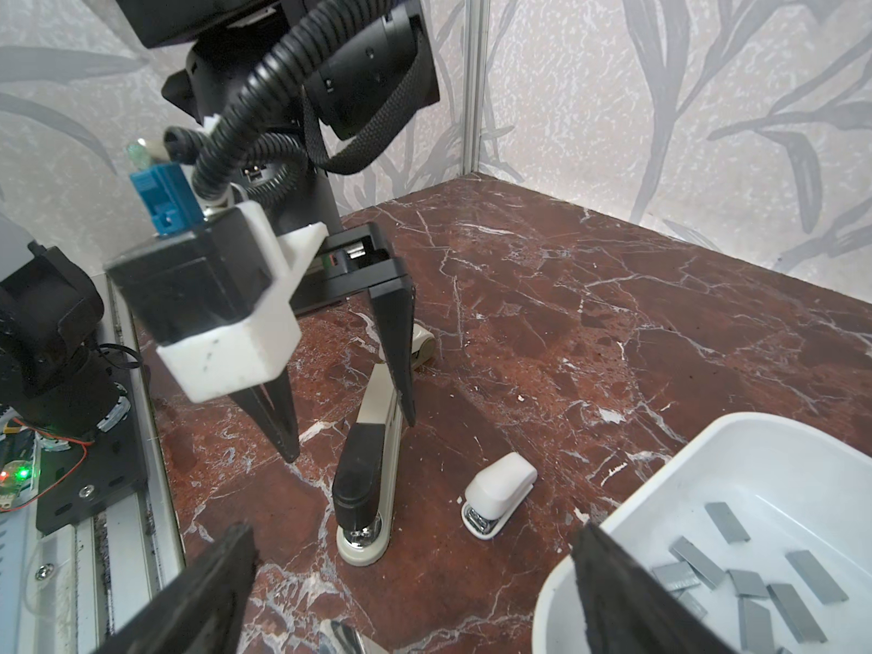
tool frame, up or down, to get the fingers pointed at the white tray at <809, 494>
down
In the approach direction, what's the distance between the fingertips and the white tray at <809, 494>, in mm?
106
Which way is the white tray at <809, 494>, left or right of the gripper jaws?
right
